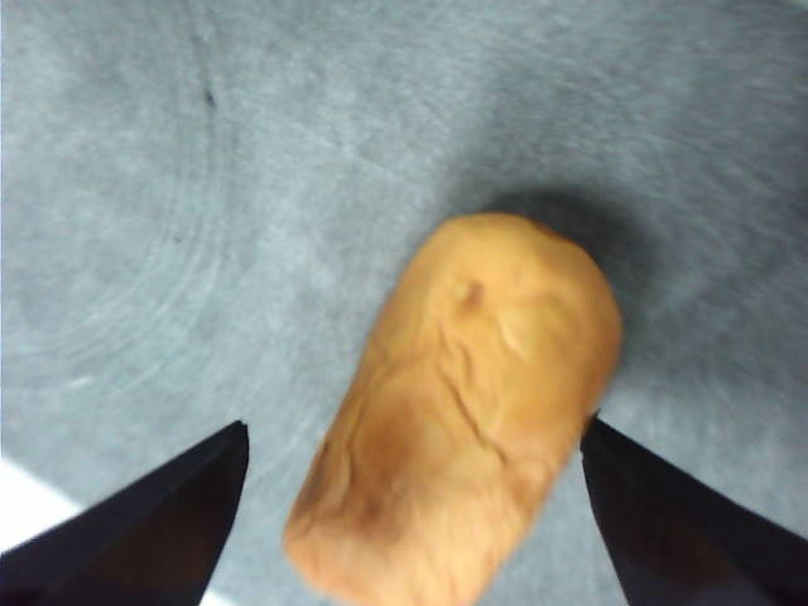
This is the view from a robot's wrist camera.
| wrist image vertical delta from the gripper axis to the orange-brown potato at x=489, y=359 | Up: 2.5 centimeters |
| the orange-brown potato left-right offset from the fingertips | Right: 1.3 centimeters |
